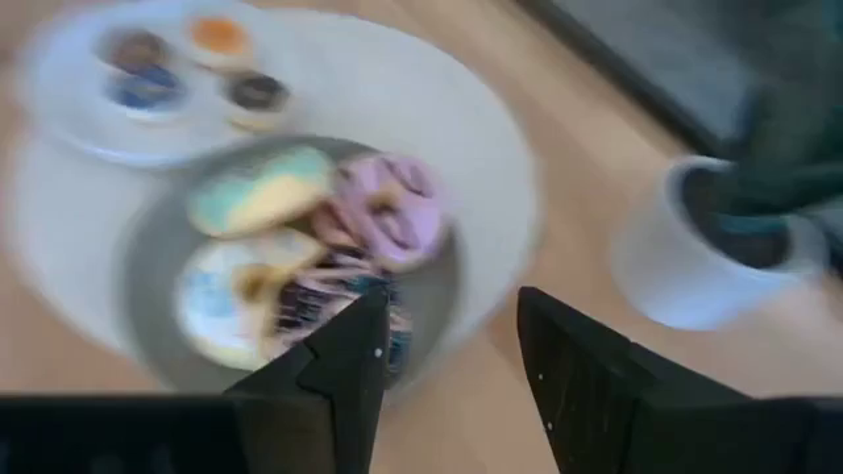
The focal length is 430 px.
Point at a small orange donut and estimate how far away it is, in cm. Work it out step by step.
Pixel: (220, 37)
Edges: (192, 35), (246, 35)
Apparent size = 246 - 192 = 54 px
Actual size ≈ 4.1 cm
Depth = focal length * actual size / apparent size = 430 * 4.1 / 54 = 32.6 cm
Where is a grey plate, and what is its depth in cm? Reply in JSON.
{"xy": [165, 242], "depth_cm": 24.8}
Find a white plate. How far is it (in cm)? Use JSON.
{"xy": [66, 74], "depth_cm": 31.6}
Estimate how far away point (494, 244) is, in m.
0.300
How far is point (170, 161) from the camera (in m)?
0.288
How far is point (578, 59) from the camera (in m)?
0.456
